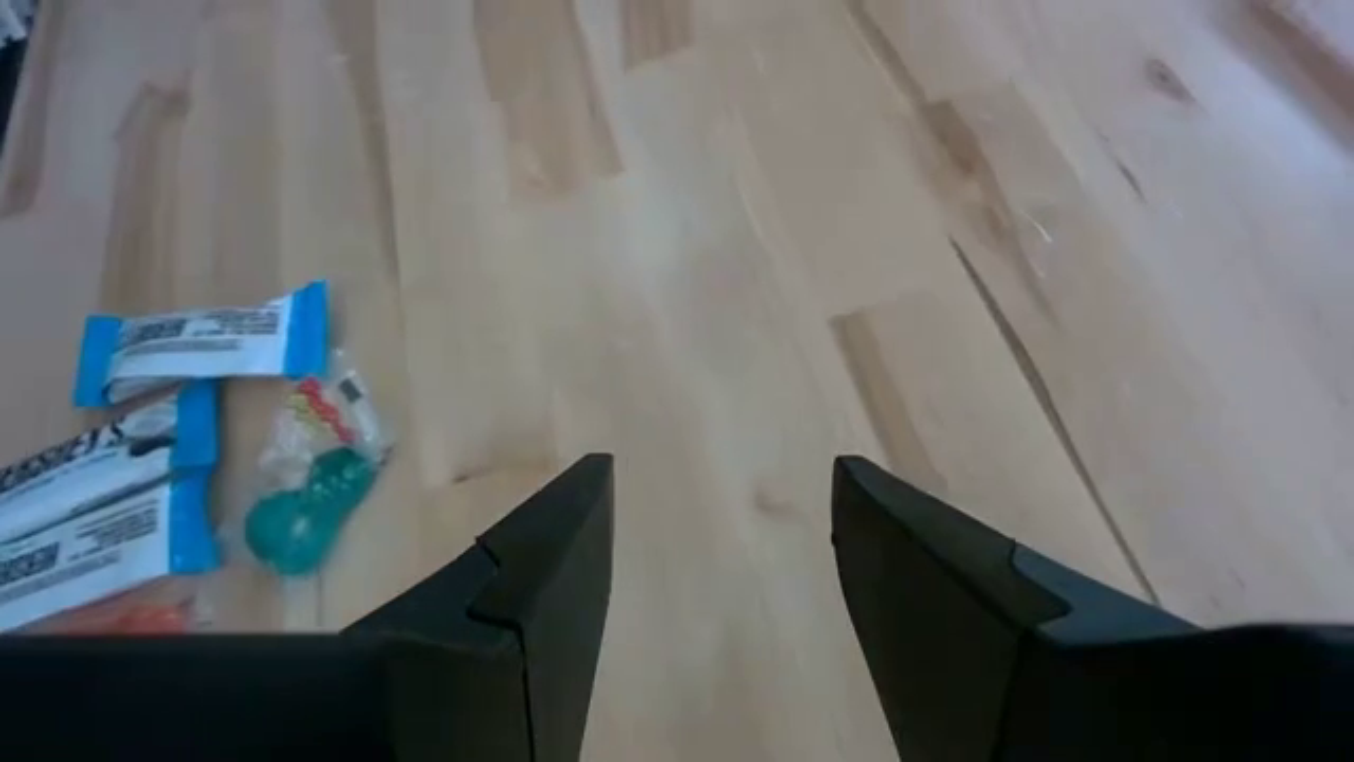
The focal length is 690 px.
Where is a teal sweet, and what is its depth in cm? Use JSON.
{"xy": [299, 517], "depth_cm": 20.1}
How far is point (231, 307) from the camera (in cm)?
23.4
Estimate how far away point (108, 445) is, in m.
0.22
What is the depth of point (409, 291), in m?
0.24
